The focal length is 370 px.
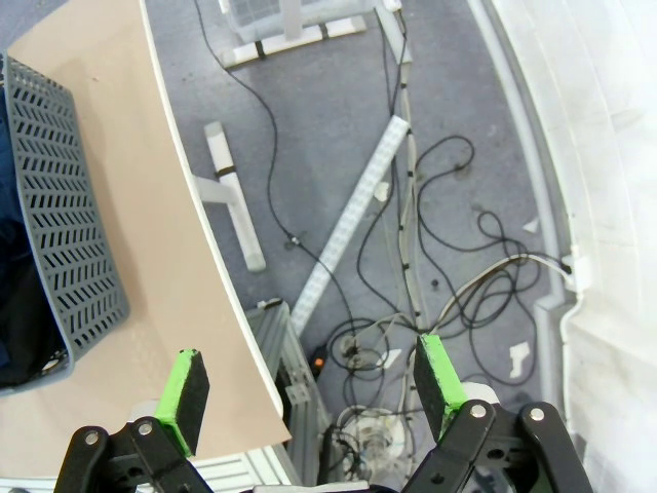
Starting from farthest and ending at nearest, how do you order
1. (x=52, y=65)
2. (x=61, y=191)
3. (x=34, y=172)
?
(x=52, y=65) → (x=61, y=191) → (x=34, y=172)

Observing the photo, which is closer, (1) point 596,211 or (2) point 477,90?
(1) point 596,211

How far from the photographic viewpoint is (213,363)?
0.367 metres

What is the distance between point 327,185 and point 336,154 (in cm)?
10.6

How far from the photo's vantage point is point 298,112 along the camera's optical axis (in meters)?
1.176

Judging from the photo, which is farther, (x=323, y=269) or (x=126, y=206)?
(x=323, y=269)

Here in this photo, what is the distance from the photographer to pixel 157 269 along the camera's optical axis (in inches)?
13.89

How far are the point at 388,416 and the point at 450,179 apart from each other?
882mm

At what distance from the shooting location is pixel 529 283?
1259 millimetres

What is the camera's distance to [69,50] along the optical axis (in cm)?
31.3

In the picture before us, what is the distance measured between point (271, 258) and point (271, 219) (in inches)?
5.10

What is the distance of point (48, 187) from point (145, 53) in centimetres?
17.4

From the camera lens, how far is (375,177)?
1.189 metres

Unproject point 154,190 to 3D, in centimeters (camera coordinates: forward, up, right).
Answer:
(34.2, 6.7, -17.3)

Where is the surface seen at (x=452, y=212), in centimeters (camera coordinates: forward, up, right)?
(122.5, 15.5, 42.2)

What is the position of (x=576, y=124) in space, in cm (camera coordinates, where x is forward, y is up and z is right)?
(94.1, 41.6, 77.9)

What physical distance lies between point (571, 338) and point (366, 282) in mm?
791

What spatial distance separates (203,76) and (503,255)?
123.6 cm

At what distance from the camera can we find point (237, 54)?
112.5 cm

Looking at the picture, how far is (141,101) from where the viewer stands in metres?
0.329

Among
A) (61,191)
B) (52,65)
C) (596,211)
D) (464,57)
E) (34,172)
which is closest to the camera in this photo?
(34,172)

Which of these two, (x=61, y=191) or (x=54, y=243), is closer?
(x=54, y=243)

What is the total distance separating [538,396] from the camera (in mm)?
1324
